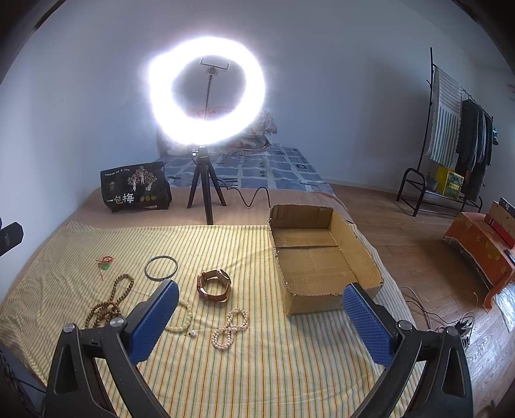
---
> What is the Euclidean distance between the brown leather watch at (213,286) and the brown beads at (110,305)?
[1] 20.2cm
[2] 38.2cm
[1]
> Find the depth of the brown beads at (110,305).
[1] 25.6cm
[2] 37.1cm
[1]
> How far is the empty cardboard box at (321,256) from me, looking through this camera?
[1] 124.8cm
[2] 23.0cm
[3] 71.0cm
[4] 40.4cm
[4]
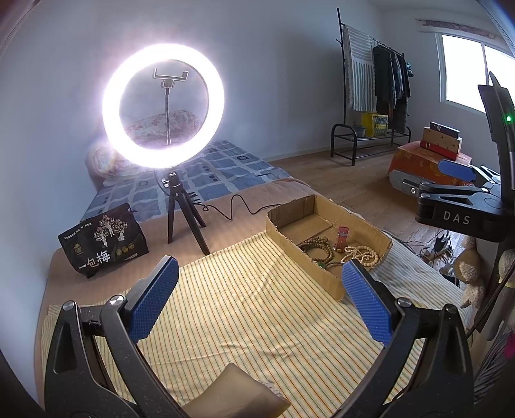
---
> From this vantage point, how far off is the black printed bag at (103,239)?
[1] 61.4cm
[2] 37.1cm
[2]
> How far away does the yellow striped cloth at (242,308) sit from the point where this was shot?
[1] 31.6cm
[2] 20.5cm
[1]
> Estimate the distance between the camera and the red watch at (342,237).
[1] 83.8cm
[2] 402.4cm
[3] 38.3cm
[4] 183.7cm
[3]
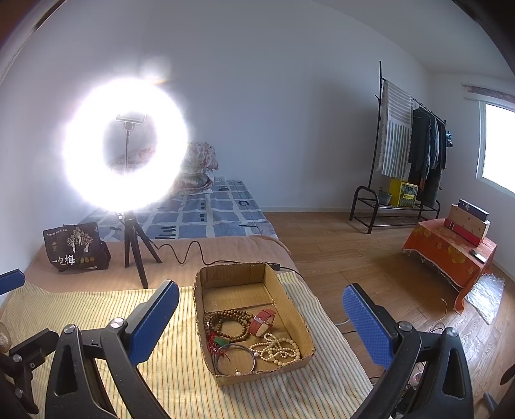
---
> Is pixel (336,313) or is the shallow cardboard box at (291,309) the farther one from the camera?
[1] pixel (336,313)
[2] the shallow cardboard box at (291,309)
[1]
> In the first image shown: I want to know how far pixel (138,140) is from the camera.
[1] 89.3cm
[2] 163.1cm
[1]
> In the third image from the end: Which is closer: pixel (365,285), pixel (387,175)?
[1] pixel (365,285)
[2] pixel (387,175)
[1]
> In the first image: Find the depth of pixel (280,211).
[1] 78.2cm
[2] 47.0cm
[2]
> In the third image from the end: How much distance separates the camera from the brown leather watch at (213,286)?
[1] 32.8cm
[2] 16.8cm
[1]
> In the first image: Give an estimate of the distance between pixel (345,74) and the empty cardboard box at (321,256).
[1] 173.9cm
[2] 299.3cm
[1]
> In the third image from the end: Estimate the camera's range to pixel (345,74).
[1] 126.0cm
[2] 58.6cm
[1]
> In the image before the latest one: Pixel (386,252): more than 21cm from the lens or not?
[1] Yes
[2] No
[1]
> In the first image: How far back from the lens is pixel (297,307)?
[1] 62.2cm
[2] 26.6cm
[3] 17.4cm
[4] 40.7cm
[2]
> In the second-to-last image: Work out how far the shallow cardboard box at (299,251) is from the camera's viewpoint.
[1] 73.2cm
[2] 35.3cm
[2]
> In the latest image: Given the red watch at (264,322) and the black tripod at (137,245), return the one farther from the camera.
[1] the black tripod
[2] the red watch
[1]
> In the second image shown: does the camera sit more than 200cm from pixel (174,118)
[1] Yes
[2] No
[2]
